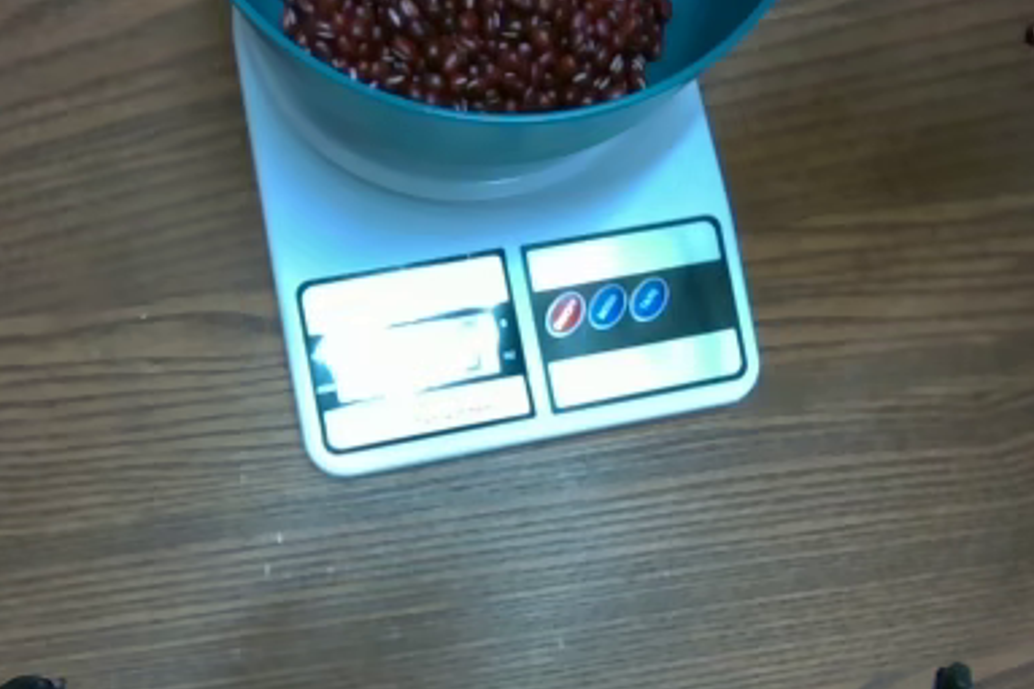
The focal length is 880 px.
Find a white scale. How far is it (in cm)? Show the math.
Location: (514, 301)
Endpoints: (272, 250), (719, 174)
Span in the image = sqrt((719 - 272)^2 + (250 - 174)^2) = 453 px
True span ≈ 15.0 cm
Depth = focal length * true span / span in the image = 880 * 15.0 / 453 = 29.1 cm
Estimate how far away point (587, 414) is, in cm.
28.7
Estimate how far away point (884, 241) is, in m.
0.323
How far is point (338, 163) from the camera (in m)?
0.275
